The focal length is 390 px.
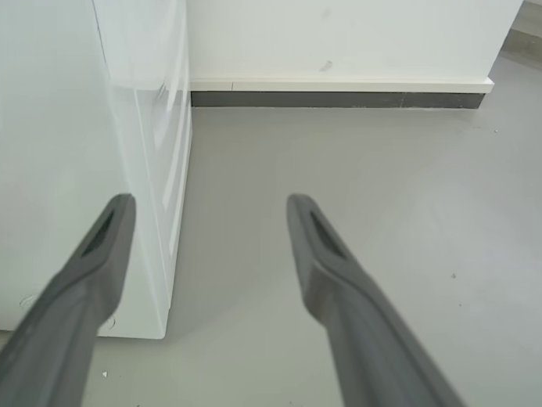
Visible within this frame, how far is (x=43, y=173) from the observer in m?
0.272

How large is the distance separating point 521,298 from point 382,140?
39.2cm

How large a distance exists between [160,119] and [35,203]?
0.168 meters

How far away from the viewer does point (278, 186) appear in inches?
29.84

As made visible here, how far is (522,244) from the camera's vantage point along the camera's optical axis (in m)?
0.718

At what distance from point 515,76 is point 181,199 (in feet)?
3.232

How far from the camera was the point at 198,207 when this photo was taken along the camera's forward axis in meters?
0.704

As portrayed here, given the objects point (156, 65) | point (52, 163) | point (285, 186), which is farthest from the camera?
point (285, 186)

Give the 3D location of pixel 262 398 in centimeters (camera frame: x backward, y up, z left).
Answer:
(-49.7, -24.4, 1.2)

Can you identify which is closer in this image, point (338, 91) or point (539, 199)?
point (539, 199)

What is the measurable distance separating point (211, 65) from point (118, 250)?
840 mm

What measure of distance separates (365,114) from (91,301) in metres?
0.935

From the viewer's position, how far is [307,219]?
0.343ft

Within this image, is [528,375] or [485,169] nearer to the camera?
[528,375]

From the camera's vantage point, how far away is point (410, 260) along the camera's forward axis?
2.209 feet

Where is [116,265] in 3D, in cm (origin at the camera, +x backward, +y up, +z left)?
(-8.7, -1.5, 3.6)

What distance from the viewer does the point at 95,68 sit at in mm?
215

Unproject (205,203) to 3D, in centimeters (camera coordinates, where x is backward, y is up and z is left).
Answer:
(-71.1, 0.0, 12.4)

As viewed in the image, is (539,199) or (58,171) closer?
(58,171)

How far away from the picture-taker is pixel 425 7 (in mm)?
789

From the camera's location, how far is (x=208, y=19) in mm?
780

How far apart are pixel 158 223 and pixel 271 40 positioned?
570 millimetres

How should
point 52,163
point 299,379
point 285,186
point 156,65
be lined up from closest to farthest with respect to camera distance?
1. point 52,163
2. point 156,65
3. point 299,379
4. point 285,186
